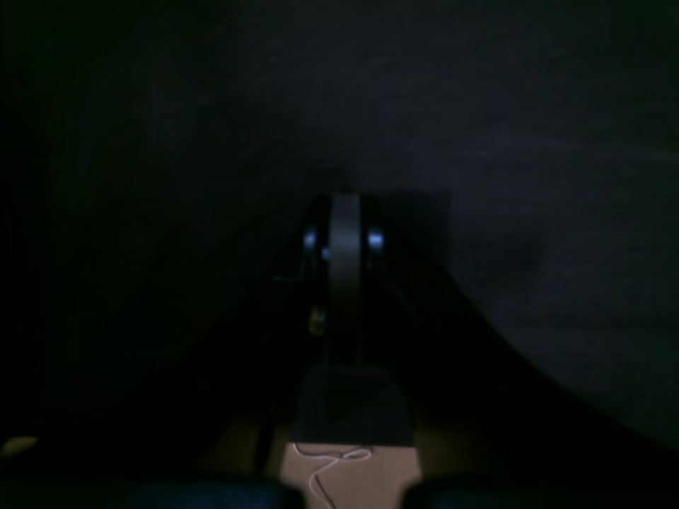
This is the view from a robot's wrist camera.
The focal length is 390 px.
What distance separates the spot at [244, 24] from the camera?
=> Approx. 0.109 meters.
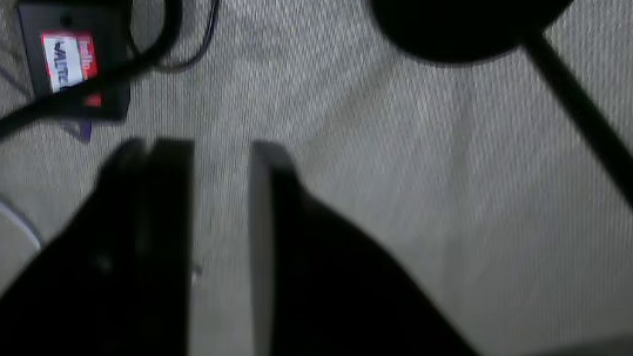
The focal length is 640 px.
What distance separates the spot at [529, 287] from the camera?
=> Approx. 1.048 meters.
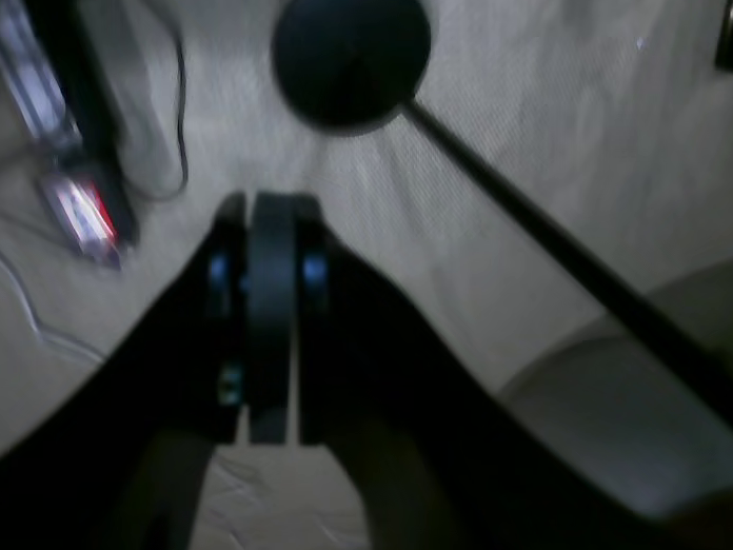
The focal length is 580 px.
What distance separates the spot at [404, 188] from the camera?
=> Approx. 0.937 meters.
